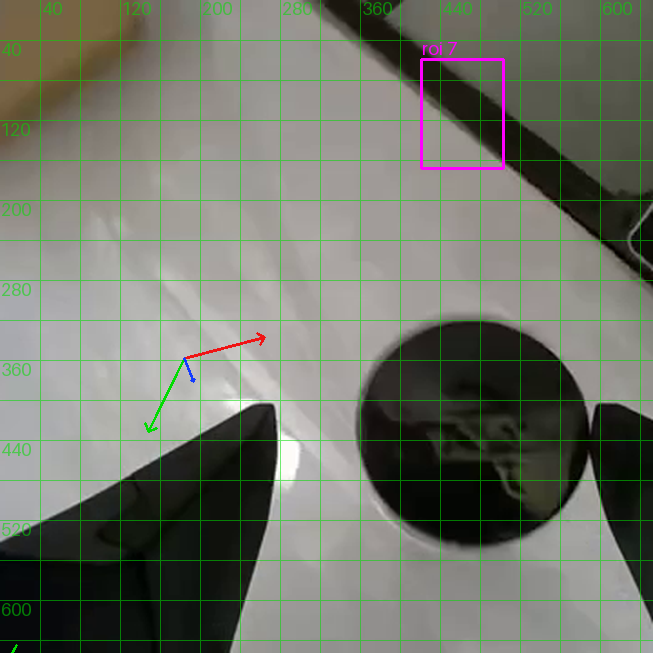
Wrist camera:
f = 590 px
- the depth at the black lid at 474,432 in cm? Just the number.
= 10.5
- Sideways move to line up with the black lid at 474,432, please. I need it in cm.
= right: 0.6
